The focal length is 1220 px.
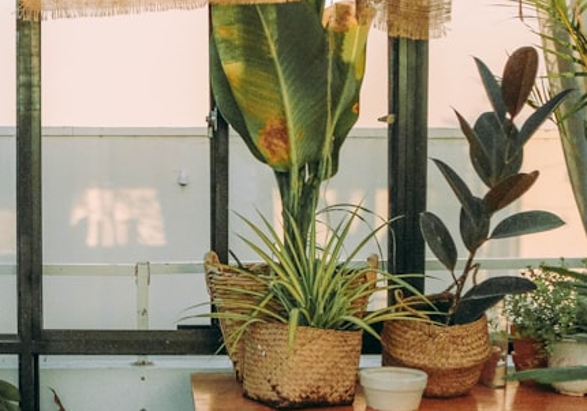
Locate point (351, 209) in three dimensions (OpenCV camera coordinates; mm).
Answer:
(166, 12, 3591)

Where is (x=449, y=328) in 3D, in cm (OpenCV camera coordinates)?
(38, 31, 308)

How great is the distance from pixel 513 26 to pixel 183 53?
3.14 ft

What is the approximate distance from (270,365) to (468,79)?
1.18 meters

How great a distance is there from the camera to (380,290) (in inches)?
124

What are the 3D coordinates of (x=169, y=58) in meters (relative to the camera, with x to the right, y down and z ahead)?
(-0.36, -0.43, 3.51)

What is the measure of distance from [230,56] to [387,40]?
59 cm

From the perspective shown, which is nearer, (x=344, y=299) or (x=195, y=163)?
(x=344, y=299)

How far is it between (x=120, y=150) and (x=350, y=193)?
26.7 inches

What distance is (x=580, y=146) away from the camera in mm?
3608

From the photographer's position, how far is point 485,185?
3475mm

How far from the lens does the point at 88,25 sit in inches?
136

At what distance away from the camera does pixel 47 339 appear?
11.5ft

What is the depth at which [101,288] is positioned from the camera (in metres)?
3.54

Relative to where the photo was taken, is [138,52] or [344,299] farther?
[138,52]

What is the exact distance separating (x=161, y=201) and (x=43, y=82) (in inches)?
19.2

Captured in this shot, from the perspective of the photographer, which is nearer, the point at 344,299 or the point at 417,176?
the point at 344,299

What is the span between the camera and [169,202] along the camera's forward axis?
3.54 meters

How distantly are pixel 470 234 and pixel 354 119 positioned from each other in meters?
0.44

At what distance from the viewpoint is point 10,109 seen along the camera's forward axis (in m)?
3.48

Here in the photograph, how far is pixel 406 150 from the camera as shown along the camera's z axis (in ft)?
11.8
